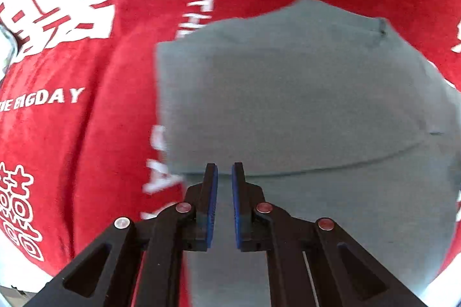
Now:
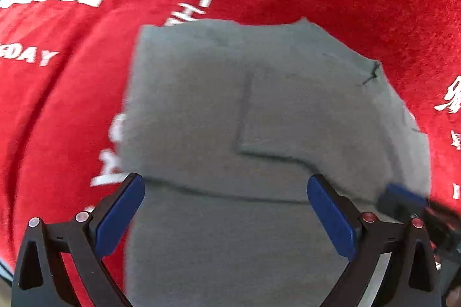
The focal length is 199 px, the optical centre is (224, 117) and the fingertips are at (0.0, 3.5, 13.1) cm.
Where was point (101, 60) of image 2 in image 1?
[127, 84]
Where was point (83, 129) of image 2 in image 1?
[127, 148]
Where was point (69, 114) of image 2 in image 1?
[110, 138]
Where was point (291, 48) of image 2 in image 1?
[297, 28]
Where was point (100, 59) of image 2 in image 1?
[126, 83]
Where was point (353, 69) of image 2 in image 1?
[361, 32]
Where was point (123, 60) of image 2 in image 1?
[147, 79]
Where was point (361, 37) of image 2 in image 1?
out of view
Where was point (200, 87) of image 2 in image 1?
[224, 84]
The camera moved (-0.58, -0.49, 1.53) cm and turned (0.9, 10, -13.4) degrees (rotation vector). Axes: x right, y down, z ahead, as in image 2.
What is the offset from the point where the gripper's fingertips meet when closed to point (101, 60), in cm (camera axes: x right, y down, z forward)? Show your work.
Match in image 1: (127, 84)
Lens distortion: too large to triangulate
Estimated depth ≈ 19.3 cm
Right of the camera ≈ -14.4 cm
Down from the camera ≈ -6.6 cm
Offset = (right, down, depth) - fingertips = (-14.4, -6.6, 19.3) - (0.0, 3.5, 13.1) = (-14.4, -10.1, 6.2) cm
Between the fingers? no
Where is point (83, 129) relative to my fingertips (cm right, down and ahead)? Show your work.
Match in image 1: (127, 148)
Lens distortion: too large to triangulate
Estimated depth ≈ 15.9 cm
Right of the camera ≈ -13.8 cm
Down from the camera ≈ 1.2 cm
Offset = (right, down, depth) - fingertips = (-13.8, 1.2, 15.9) - (0.0, 3.5, 13.1) = (-13.8, -2.3, 2.8) cm
Between the fingers? no
